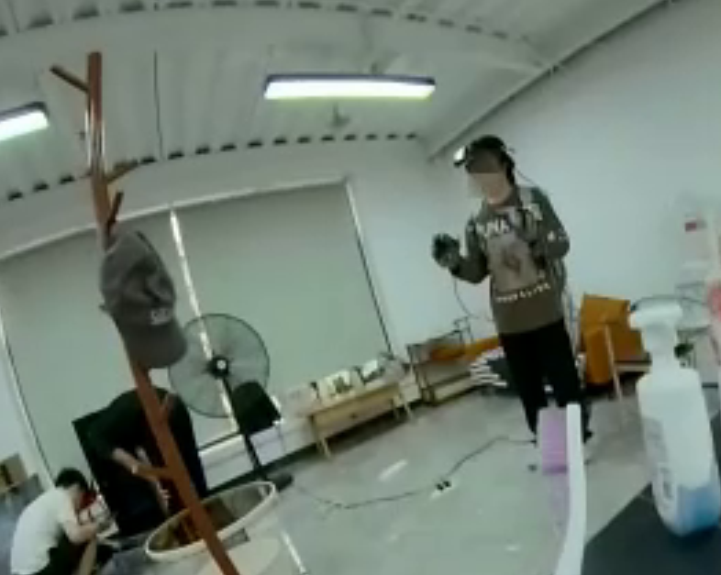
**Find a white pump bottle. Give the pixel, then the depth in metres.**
(675, 425), 0.20 metres

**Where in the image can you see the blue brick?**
I don't see any blue brick in this image.

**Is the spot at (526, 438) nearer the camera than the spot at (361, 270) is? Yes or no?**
Yes

